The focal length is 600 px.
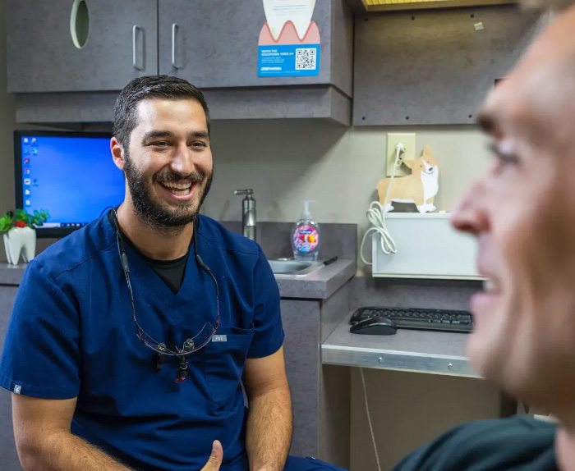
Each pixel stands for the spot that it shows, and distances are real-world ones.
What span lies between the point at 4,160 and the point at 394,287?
1.40 meters

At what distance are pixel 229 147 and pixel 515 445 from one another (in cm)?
170

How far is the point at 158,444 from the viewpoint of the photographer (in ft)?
3.79

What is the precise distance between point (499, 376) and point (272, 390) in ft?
3.54

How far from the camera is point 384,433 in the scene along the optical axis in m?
2.08

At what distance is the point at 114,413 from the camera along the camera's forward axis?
1150 millimetres

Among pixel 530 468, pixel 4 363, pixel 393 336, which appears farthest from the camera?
pixel 393 336

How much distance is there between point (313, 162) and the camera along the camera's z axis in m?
2.02

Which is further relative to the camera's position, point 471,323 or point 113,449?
point 471,323

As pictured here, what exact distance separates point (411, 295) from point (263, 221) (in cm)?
56

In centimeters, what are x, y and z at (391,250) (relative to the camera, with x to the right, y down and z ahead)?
(32, 5, 185)

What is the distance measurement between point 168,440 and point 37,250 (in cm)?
117

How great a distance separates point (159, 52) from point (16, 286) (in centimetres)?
79

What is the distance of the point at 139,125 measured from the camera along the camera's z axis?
4.20 feet

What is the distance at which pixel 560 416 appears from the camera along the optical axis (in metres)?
0.34

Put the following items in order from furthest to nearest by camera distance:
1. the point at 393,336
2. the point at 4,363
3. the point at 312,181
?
1. the point at 312,181
2. the point at 393,336
3. the point at 4,363

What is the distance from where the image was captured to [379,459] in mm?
2074

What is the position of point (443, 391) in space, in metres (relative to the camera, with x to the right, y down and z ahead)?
(0.52, 0.53, 2.02)

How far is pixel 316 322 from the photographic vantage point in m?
1.51

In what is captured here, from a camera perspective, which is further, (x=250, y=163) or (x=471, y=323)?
(x=250, y=163)

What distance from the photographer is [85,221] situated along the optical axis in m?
1.97

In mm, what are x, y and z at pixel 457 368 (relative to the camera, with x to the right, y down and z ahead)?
(407, 319, 1433)
